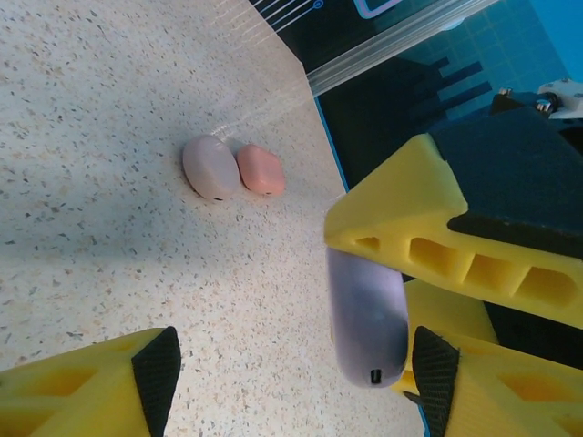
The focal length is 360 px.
the spot at (470, 39) ↔ the coral case near (261, 169) distance: 0.578 m
the pale pink case near (211, 167) ↔ the spot at (260, 236) distance: 0.088 m
the spot at (155, 106) ↔ the spot at (195, 307) distance: 0.139 m
the spot at (361, 377) ↔ the spot at (148, 346) distance: 0.054 m
the spot at (470, 39) or the spot at (361, 377) farther away: the spot at (470, 39)
lens-to-coral case near (261, 169) distance: 0.312 m
the pale pink case near (211, 167) distance from lens: 0.243 m
measured depth of the spot at (109, 73): 0.214 m
